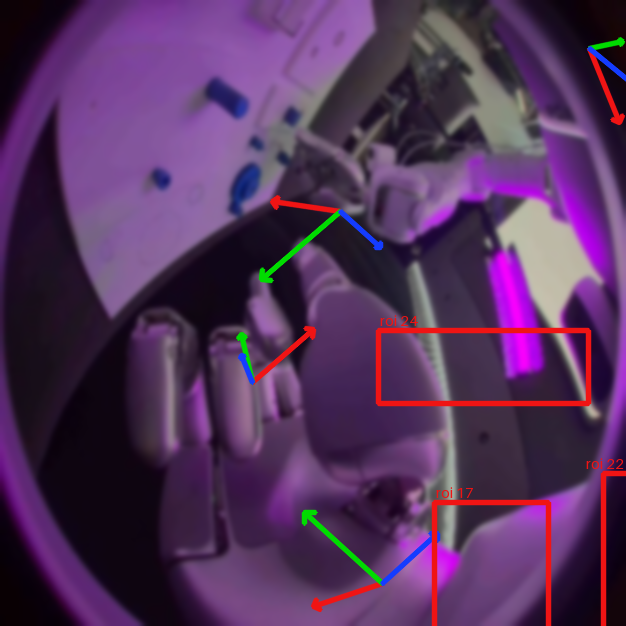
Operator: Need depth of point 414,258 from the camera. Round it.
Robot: 2.5 metres
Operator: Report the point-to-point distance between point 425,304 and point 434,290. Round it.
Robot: 0.2 metres
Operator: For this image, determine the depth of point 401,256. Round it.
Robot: 2.5 metres
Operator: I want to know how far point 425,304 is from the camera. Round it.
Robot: 1.9 metres
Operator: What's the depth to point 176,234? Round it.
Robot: 0.2 metres
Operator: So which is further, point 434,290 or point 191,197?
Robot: point 434,290
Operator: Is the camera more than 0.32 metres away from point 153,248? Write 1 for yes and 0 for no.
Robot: 0
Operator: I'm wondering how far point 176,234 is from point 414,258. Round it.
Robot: 3.0 metres
